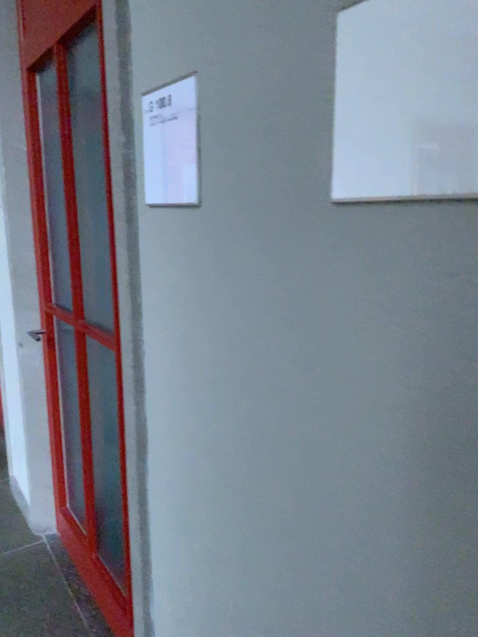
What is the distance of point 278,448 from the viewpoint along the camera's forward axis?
2.60 feet

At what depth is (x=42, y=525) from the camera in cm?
253

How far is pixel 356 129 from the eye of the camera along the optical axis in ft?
1.97

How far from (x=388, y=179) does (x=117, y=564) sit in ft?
5.14

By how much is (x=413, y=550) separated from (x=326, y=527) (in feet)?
0.49

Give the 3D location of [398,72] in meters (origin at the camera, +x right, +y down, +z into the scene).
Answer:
(0.16, -0.25, 0.54)

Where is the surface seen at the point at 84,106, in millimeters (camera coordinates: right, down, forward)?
(-701, -936, 2416)

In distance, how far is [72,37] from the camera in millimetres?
1673

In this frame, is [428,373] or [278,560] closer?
[428,373]

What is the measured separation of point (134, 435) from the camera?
1.23 metres

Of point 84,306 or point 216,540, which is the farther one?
point 84,306

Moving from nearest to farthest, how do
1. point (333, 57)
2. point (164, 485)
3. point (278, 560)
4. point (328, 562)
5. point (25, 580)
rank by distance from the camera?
point (333, 57), point (328, 562), point (278, 560), point (164, 485), point (25, 580)

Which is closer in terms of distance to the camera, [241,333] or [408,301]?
[408,301]

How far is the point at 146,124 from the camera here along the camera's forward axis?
1059 mm

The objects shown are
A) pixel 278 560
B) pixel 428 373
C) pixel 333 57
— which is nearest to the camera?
pixel 428 373

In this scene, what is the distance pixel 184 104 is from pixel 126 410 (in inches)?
27.0

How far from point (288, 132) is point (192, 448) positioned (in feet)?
2.07

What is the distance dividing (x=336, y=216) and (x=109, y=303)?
4.58ft

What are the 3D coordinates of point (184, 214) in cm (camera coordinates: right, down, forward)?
(-10, -18, 97)

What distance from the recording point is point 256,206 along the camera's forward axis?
0.78m

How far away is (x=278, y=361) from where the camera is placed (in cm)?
77

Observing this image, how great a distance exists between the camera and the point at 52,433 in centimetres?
228

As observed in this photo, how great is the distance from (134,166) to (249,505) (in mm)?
700
